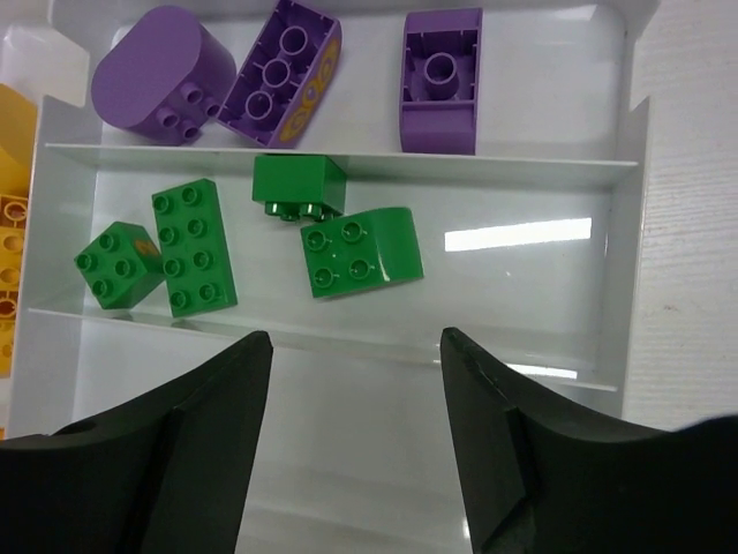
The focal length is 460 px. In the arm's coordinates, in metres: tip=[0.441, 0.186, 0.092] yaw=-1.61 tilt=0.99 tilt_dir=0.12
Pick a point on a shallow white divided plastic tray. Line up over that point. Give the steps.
Shallow white divided plastic tray: pixel (528, 224)
Spot straight below the gripper: (392, 335)
Gap right in the picture ≈ 0.061 m
Gap up in the picture ≈ 0.047 m
Picture right, in the arm's axes = (cos(yaw), sin(yaw)) = (cos(-1.61), sin(-1.61)) = (-0.039, -0.999)
Picture up, in the arm's axes = (-sin(yaw), cos(yaw)) = (0.999, -0.039)
Move = gap right × picture right + gap up × picture up = 0.061 × (-0.039, -0.999) + 0.047 × (0.999, -0.039) = (0.045, -0.063) m
Goal = tip + move = (0.441, 0.186) + (0.045, -0.063) = (0.486, 0.123) m
Distance to move = √(0.045² + (-0.063)²) = 0.077 m
Already lined up (within 0.02 m)? 0.077 ≥ 0.02, so no
